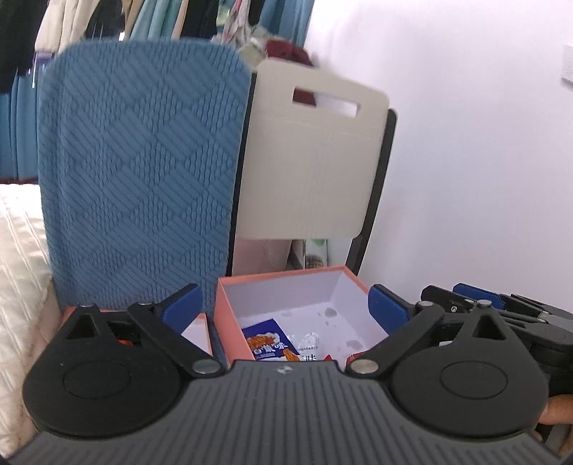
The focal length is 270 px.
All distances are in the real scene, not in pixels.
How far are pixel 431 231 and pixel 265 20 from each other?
1739 mm

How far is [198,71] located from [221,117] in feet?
0.24

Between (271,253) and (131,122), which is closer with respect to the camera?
(131,122)

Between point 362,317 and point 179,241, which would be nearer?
point 179,241

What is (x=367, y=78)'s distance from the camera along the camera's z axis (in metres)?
0.83

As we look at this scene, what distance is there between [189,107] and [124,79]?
0.337 feet

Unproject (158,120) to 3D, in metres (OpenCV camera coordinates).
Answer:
(-0.176, -0.143, 0.295)

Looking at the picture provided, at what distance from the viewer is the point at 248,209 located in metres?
0.47

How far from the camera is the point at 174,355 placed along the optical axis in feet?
0.20

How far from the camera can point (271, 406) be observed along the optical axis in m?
0.05

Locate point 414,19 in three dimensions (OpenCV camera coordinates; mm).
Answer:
(405, -687, 578)

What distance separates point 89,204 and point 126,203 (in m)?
0.06

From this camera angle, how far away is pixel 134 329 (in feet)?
0.25

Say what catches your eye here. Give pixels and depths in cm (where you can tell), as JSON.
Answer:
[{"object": "blue packet", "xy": [267, 338], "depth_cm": 50.1}, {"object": "salmon box", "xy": [229, 322], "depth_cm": 41.3}, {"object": "clear wrapper", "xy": [308, 340]}]

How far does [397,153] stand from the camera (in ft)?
2.41

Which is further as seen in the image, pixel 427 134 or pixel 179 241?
pixel 427 134

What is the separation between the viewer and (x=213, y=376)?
56 mm

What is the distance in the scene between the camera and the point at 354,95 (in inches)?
18.07
